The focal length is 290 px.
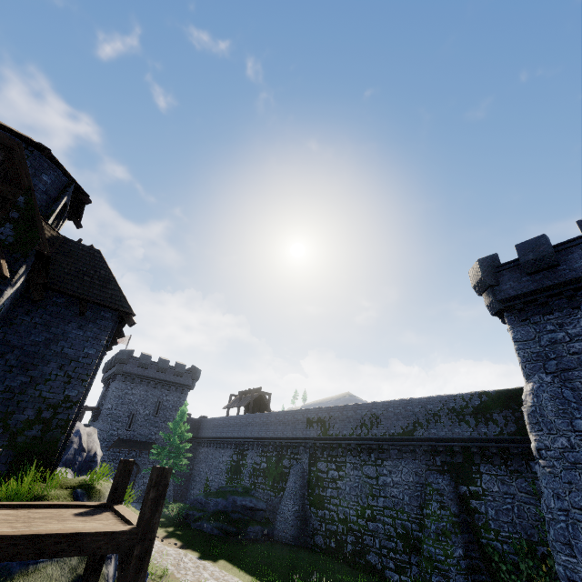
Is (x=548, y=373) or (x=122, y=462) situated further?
(x=548, y=373)

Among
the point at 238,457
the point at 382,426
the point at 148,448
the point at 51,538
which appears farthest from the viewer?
the point at 148,448

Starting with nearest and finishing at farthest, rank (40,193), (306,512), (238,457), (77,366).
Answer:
(77,366) < (40,193) < (306,512) < (238,457)

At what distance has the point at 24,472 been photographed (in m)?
8.20

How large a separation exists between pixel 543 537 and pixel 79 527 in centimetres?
1941

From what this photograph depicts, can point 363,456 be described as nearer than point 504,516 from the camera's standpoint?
No

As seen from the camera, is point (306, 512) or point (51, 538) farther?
point (306, 512)

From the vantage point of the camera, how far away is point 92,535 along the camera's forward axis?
5.12m

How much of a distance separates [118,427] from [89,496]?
34207 mm

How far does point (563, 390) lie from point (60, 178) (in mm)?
24316

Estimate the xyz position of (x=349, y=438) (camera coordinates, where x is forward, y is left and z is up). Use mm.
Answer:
(23484, -4734, -11926)

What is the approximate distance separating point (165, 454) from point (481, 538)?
92.8 ft

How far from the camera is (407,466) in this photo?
19.7 m

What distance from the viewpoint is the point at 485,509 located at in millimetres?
15820

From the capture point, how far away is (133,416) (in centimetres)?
3809

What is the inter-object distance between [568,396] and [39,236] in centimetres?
2069

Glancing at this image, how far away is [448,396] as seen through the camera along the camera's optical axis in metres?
19.0

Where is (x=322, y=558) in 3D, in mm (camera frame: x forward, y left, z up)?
(20109, -2168, -18507)

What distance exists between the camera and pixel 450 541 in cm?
1539

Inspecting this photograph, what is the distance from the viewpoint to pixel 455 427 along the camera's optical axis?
1797 cm

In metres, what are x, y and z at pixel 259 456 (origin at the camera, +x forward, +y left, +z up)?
(31.97, 3.45, -18.23)

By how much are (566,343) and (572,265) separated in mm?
3746

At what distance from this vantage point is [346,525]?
21500mm
